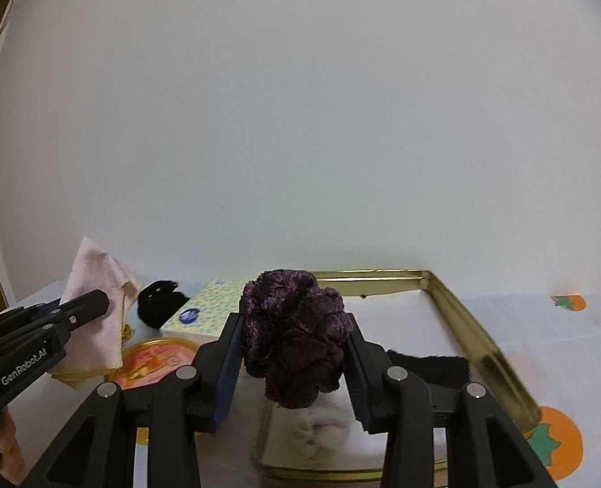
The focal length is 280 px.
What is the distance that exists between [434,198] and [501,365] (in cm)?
23.1

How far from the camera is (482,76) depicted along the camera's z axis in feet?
0.842

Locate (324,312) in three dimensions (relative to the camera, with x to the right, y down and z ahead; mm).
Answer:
(9, 25, 99)

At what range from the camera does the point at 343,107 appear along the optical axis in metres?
0.316

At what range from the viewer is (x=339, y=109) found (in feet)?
1.043

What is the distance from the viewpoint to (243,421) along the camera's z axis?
188 millimetres

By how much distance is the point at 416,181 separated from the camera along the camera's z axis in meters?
0.330

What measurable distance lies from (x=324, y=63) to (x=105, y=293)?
1.145ft

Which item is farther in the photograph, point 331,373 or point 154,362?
point 154,362

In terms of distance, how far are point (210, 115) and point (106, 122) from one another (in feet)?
0.776

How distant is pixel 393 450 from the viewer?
0.048 meters

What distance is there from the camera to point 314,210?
0.369 m

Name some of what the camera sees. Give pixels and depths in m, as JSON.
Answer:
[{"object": "gold rectangular tin", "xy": [460, 322], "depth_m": 0.250}, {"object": "patterned tissue box", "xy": [206, 308], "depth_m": 0.258}, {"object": "dark purple velvet scrunchie", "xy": [295, 335], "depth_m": 0.096}]

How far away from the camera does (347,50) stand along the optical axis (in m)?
0.287

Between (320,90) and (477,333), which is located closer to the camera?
(477,333)

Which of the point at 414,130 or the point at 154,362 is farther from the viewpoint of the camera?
the point at 414,130

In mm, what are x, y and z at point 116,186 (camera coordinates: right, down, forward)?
(-342, -109, 422)

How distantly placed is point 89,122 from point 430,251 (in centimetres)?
65.2
